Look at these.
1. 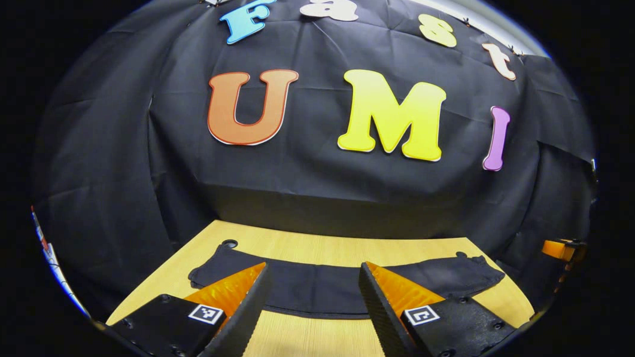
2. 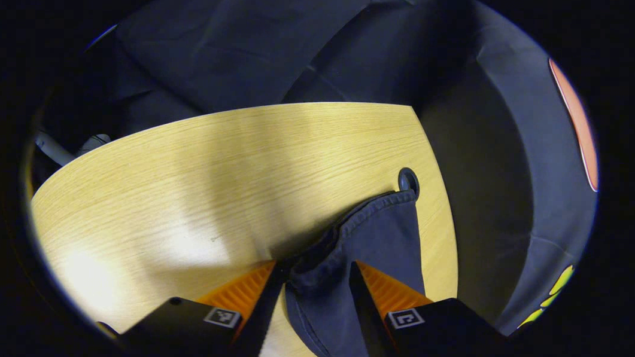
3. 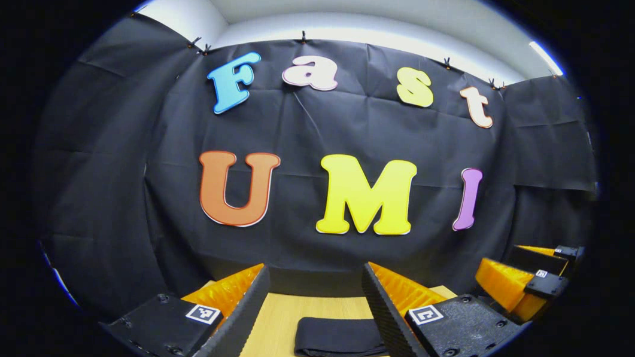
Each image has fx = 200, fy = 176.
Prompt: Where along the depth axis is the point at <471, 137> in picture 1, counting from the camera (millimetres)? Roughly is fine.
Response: Roughly 510 mm.

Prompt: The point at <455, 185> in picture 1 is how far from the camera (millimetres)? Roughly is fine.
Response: The camera is 567 mm from the point at <455, 185> in picture 1.

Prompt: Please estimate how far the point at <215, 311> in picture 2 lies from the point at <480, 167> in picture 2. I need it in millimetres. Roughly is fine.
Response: They're about 413 mm apart.

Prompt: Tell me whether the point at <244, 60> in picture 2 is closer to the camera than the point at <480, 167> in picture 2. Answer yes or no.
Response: no

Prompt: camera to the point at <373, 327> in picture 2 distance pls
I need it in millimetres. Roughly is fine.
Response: It's 64 mm away.

